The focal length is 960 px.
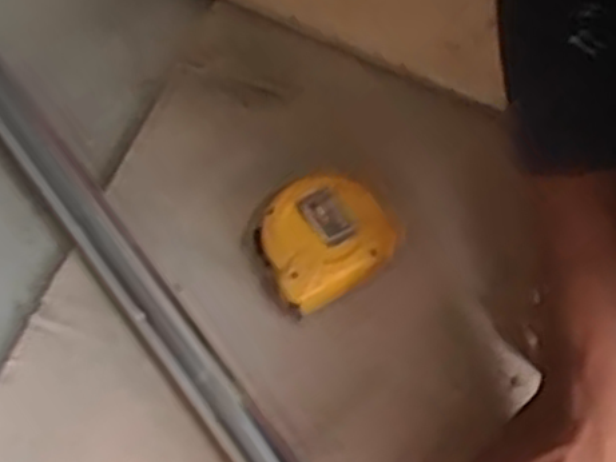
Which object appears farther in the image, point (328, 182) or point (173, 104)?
point (173, 104)

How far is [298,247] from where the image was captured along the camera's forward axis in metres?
0.506

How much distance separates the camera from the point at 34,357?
1.672 feet

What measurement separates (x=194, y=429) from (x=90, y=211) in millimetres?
137

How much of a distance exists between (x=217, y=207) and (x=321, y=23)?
0.138 meters

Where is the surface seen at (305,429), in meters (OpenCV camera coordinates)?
(-0.001, 0.101, 0.492)

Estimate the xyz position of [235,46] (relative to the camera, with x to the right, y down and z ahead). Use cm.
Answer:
(-4.3, -11.1, 58.5)

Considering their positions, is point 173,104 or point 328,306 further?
point 173,104

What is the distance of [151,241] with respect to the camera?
0.538m

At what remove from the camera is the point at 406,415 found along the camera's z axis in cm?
49.5

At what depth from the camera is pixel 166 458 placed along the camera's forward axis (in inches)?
19.18

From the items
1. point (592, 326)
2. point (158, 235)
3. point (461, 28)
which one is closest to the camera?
point (592, 326)

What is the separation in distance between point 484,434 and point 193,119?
0.247 metres

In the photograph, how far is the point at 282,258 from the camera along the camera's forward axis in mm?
505

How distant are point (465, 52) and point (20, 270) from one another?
0.964 feet

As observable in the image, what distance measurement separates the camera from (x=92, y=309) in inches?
20.40

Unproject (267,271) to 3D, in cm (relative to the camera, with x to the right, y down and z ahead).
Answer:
(-2.1, 2.2, 51.8)

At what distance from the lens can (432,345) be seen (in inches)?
20.21

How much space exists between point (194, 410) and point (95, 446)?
0.051m

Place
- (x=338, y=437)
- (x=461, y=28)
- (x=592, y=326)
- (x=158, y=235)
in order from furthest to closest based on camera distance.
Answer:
(x=461, y=28) > (x=158, y=235) > (x=338, y=437) > (x=592, y=326)

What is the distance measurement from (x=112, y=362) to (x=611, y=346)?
0.253 meters

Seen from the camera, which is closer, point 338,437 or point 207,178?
point 338,437

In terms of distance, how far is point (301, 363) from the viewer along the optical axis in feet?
1.681
